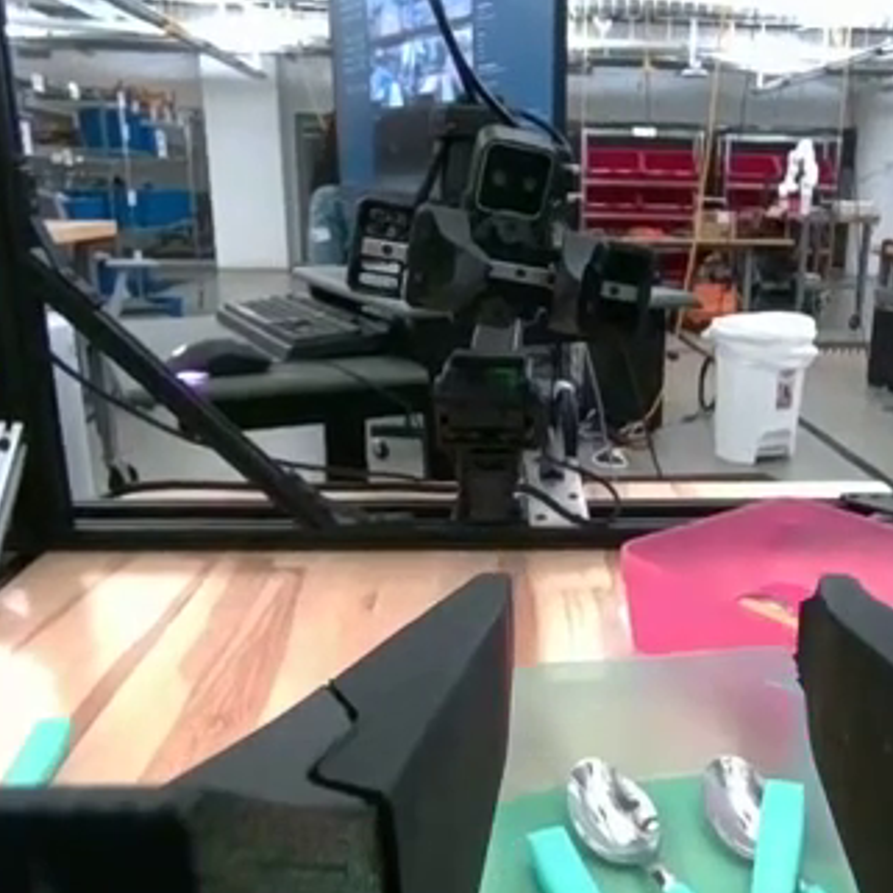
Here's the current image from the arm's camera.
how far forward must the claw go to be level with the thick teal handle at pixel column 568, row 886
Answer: That'd be 19.2 centimetres.
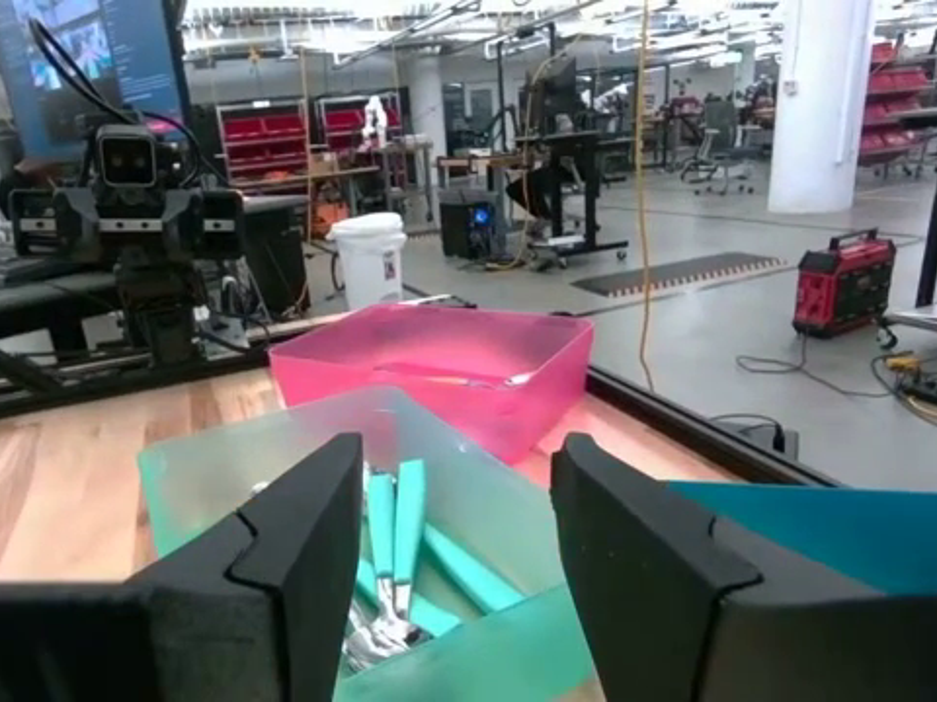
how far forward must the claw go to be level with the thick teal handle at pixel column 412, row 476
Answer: That'd be 27.0 centimetres.
